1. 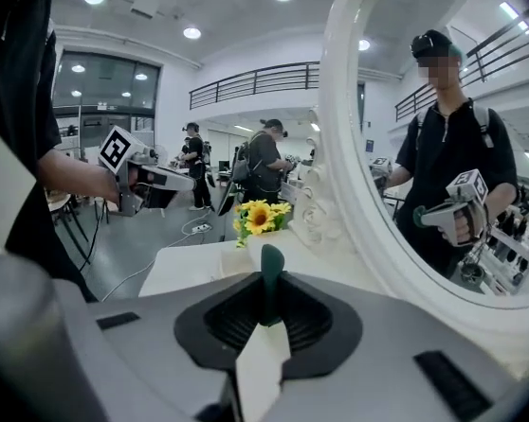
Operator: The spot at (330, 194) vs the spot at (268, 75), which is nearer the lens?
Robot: The spot at (330, 194).
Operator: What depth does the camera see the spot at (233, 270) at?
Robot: ~33.5 cm.
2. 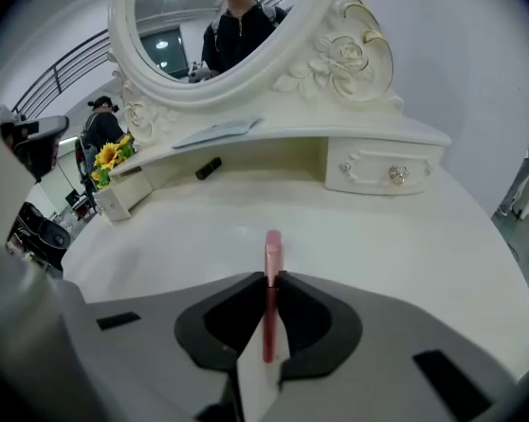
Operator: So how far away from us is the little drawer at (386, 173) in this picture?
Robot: ~14.2 cm.
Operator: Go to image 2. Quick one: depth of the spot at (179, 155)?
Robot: ~33.9 cm.
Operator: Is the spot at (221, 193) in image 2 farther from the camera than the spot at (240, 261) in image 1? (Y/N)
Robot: N.
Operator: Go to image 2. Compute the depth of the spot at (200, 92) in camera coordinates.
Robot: ~22.5 cm.
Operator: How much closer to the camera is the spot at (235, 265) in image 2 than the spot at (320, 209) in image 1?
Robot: 13.8 cm.
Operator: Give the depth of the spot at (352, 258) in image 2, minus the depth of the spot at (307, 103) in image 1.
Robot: -277.3 cm.
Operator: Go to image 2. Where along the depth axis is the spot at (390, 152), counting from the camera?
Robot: ~12.7 cm.
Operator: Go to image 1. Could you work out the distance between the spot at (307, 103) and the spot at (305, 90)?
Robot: ~37.4 cm.
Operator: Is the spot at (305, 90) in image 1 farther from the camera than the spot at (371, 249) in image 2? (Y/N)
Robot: Y.
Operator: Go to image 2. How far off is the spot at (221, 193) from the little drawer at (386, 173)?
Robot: ~25.3 cm.
